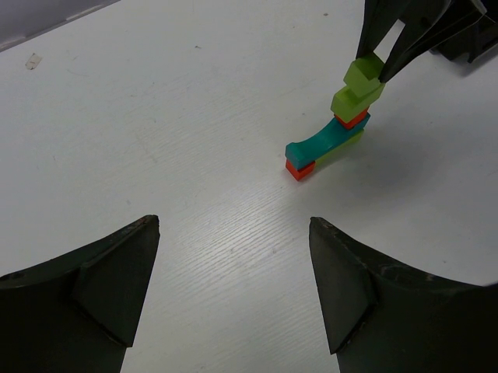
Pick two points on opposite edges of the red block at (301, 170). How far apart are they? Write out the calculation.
Actual span ~ 3.0 cm
Endpoints: (287, 169), (312, 171)
Span in the image = sqrt((312 - 287)**2 + (171 - 169)**2) = 25 px
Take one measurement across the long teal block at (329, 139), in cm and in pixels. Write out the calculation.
Actual span ~ 2.6 cm
Endpoints: (323, 128), (335, 148)
Span in the image = sqrt((335 - 323)**2 + (148 - 128)**2) = 23 px
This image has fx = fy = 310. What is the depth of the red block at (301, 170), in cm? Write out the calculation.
Depth = focal length * actual span / span in the image = 310 * 3.0 / 25 = 37.2 cm
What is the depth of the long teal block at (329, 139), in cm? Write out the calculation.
Depth = focal length * actual span / span in the image = 310 * 2.6 / 23 = 35.0 cm
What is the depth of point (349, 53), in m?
0.441
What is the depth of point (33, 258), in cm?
36.7
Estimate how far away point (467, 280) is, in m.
0.324
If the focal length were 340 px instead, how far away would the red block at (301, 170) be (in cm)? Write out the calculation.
Depth = focal length * actual span / span in the image = 340 * 3.0 / 25 = 40.8 cm
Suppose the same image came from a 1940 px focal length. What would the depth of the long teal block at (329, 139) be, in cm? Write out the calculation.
Depth = focal length * actual span / span in the image = 1940 * 2.6 / 23 = 219.3 cm
